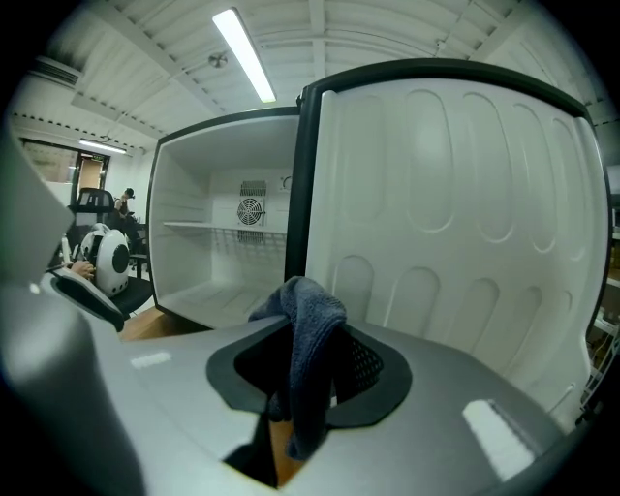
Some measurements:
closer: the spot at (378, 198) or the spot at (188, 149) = spot at (378, 198)
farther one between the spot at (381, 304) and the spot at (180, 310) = spot at (180, 310)
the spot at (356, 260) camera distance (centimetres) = 14
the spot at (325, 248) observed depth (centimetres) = 15
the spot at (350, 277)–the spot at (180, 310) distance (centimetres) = 42
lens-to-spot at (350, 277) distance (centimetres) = 14
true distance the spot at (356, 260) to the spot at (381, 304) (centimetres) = 5
